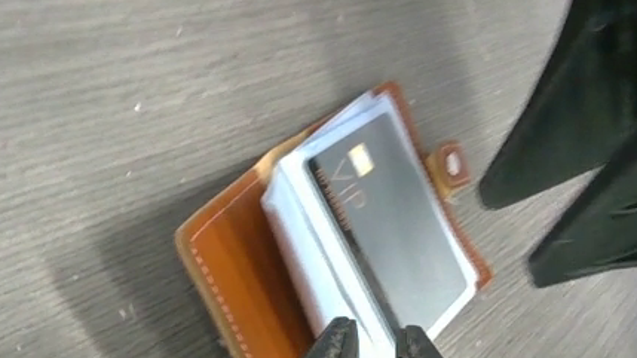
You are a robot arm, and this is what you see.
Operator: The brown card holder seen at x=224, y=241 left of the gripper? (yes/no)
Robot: yes
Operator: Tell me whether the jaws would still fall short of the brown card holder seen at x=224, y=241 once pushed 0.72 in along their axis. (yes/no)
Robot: yes
